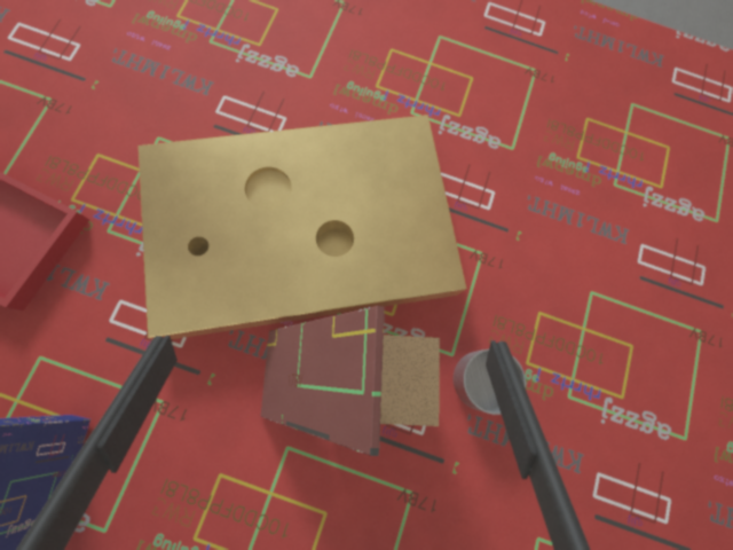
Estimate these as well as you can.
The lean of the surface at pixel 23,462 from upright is 14 deg.
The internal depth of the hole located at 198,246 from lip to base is 19 millimetres.
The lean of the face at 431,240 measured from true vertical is 90 deg.
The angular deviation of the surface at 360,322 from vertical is 26 deg.
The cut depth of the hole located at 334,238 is 19 millimetres.
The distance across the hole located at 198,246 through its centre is 14 millimetres.
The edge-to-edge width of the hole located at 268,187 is 32 millimetres.
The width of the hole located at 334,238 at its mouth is 26 millimetres.
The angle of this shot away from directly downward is 14 deg.
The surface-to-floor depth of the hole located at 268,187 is 5 millimetres.
